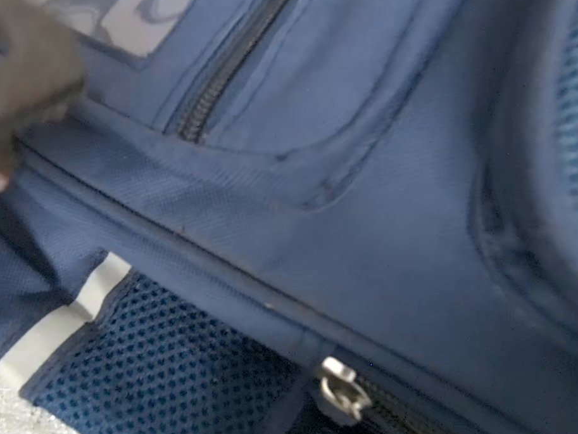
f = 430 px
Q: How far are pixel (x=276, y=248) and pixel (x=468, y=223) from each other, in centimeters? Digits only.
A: 4.0
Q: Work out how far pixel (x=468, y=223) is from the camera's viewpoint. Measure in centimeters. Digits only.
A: 9.2
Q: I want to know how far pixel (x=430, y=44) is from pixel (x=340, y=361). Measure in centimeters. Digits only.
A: 6.9
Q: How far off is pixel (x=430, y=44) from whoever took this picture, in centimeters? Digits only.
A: 10.3
